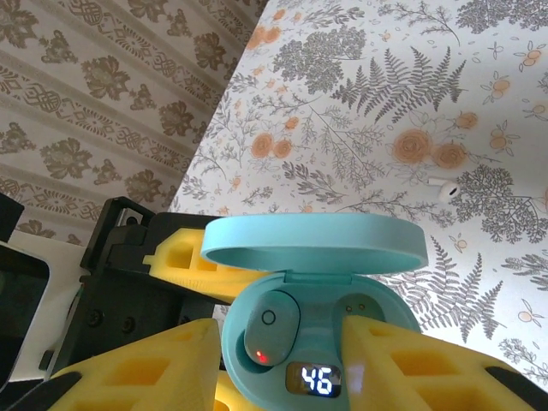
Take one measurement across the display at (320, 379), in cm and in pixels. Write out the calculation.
Physical span ≈ 1.5 cm
Edge pixels: (286, 376), (340, 382)
Span in the image = √((340 - 286)² + (382 - 376)²) = 54 px
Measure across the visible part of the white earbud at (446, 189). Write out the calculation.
Physical span ≈ 2.4 cm
Edge pixels: (439, 178), (453, 198)
Span in the image = √((453 - 439)² + (198 - 178)²) = 24 px
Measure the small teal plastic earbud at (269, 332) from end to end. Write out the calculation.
Physical span ≈ 2.1 cm
Edge pixels: (260, 364), (283, 292)
Span in the image = √((283 - 260)² + (364 - 292)²) = 76 px
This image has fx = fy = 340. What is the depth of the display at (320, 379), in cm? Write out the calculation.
Distance from the camera = focal length · physical span / span in the image = 340 · 1.5 / 54 = 9.4 cm
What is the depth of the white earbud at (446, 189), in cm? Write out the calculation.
Distance from the camera = focal length · physical span / span in the image = 340 · 2.4 / 24 = 34.0 cm
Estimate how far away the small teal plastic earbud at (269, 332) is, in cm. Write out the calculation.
Distance from the camera = focal length · physical span / span in the image = 340 · 2.1 / 76 = 9.4 cm
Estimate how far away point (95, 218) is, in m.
0.584
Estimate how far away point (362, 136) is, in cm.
40.2
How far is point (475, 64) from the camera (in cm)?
34.6
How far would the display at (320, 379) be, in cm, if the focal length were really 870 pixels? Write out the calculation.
Distance from the camera = focal length · physical span / span in the image = 870 · 1.5 / 54 = 24.2 cm
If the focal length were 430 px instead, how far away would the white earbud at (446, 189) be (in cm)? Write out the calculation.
Distance from the camera = focal length · physical span / span in the image = 430 · 2.4 / 24 = 43.0 cm
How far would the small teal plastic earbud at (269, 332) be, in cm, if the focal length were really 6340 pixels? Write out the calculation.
Distance from the camera = focal length · physical span / span in the image = 6340 · 2.1 / 76 = 175.2 cm
